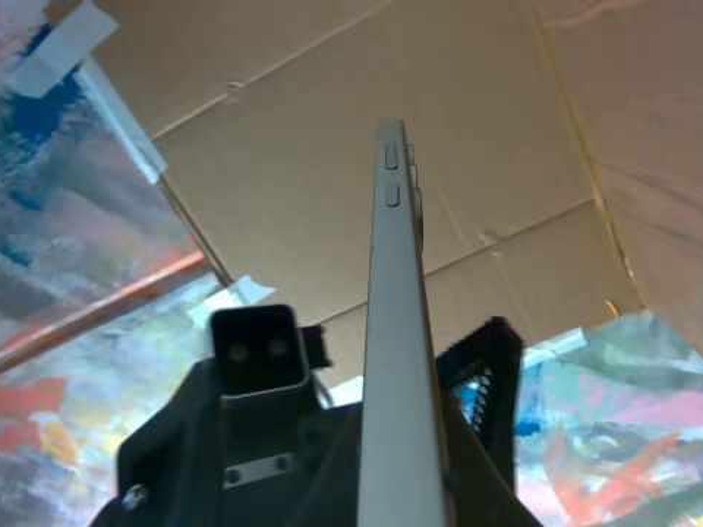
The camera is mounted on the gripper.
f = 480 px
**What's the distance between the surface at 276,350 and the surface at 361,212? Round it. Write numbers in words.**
fifty-four centimetres

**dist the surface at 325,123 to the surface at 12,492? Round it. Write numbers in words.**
ninety-six centimetres

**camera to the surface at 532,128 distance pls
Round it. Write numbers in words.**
sixty-seven centimetres

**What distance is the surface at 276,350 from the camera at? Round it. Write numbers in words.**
twenty-one centimetres

